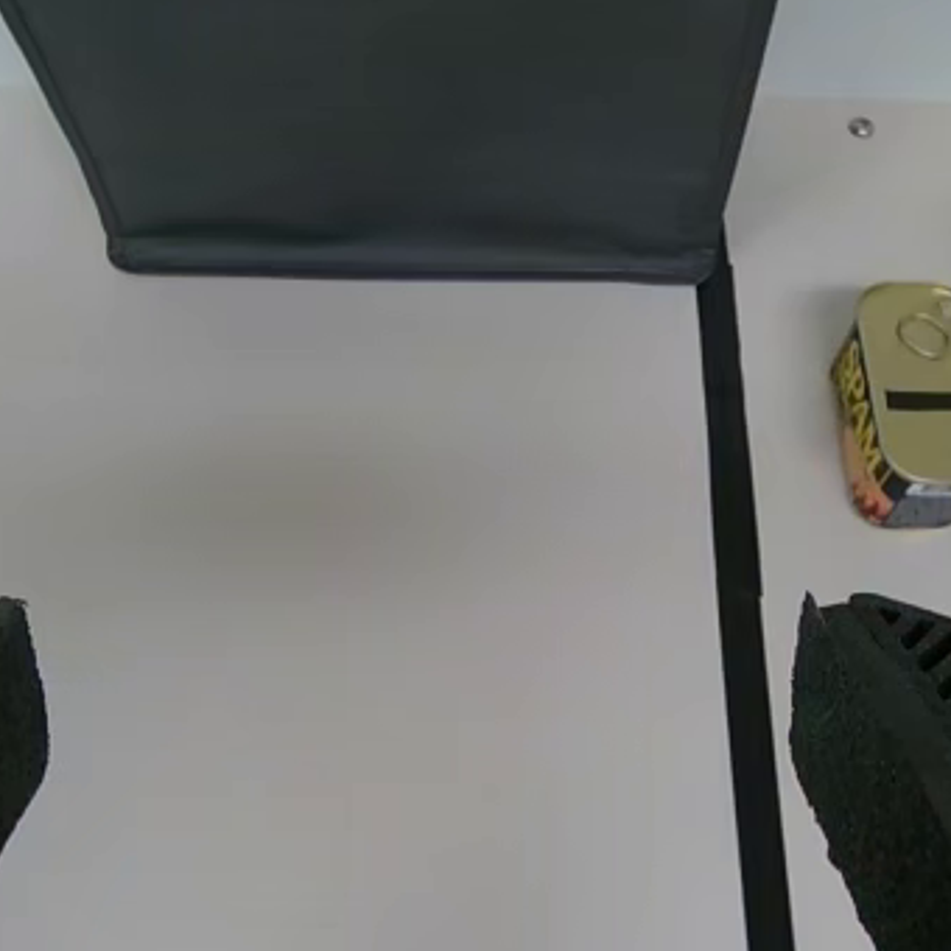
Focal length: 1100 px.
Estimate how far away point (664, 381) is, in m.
0.52
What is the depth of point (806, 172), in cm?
58.1
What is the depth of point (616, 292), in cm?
54.5
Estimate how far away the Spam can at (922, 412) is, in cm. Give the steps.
Physical span ≈ 11.0 cm
Opposite edges: (905, 284), (939, 528)
Apparent span = √((939 - 905)² + (528 - 284)²) = 246 px
Depth = focal length · physical span / apparent span = 1100 · 11.0 / 246 = 49.2 cm
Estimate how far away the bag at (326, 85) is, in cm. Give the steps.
Physical span ≈ 29.3 cm
Opposite edges: (43, 85), (753, 85)
Apparent span = 753 - 43 = 710 px
Depth = focal length · physical span / apparent span = 1100 · 29.3 / 710 = 45.4 cm
